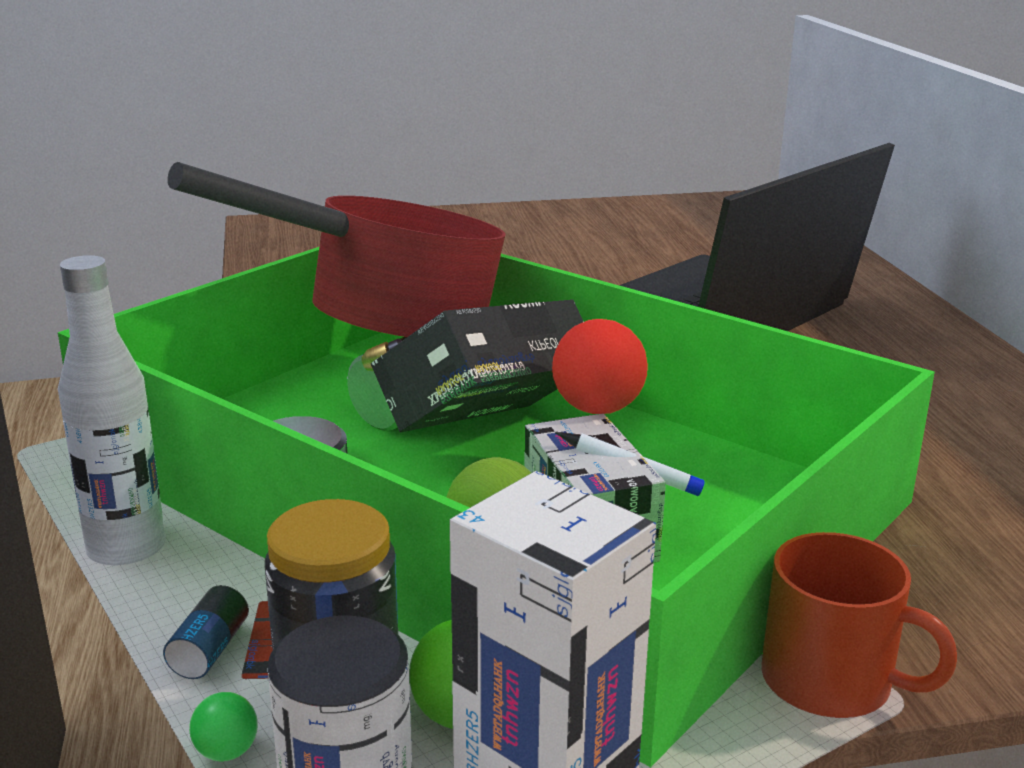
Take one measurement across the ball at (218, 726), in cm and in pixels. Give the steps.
True size ≈ 3.9 cm
Edge pixels: (189, 726), (257, 726)
Size in pixels = 257 - 189 = 68 px
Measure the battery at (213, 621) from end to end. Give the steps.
True size ≈ 6.6 cm
Edge pixels: (176, 672), (236, 591)
Size in pixels = √((236 - 176)² + (672 - 591)²) = 101 px
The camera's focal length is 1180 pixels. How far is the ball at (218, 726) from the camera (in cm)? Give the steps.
Depth = focal length · true size / size in pixels = 1180 · 3.9 / 68 = 67.7 cm
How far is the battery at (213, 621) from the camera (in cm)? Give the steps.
Depth = focal length · true size / size in pixels = 1180 · 6.6 / 101 = 77.1 cm
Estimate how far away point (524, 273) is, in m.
1.168
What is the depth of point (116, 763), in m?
1.959
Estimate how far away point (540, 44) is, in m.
3.312
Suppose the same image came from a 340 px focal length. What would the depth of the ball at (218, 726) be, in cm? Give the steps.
Depth = focal length · true size / size in pixels = 340 · 3.9 / 68 = 19.5 cm
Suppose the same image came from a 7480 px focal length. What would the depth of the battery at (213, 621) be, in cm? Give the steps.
Depth = focal length · true size / size in pixels = 7480 · 6.6 / 101 = 488.8 cm
